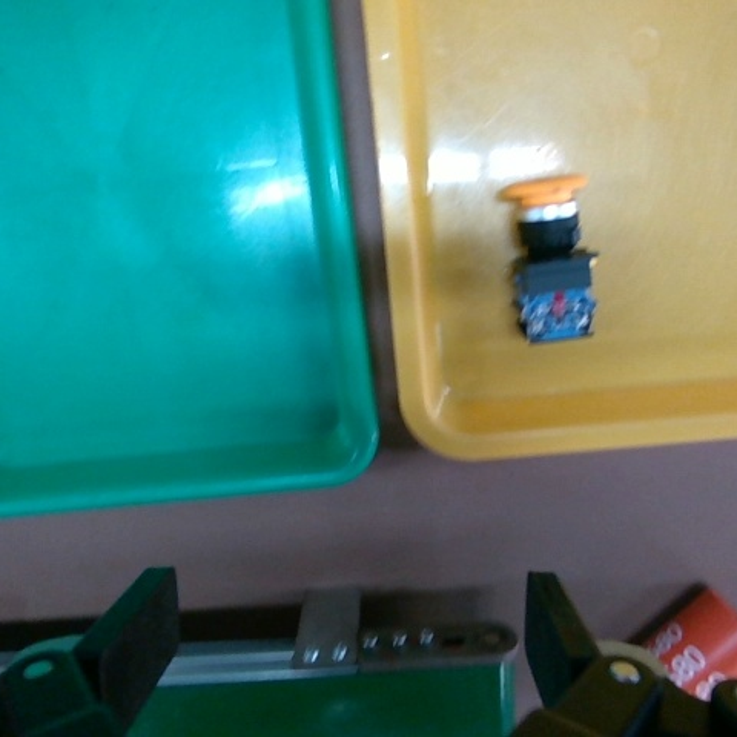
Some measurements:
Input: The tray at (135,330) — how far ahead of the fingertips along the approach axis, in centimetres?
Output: 16.7 centimetres.
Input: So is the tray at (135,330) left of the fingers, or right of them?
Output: Left.
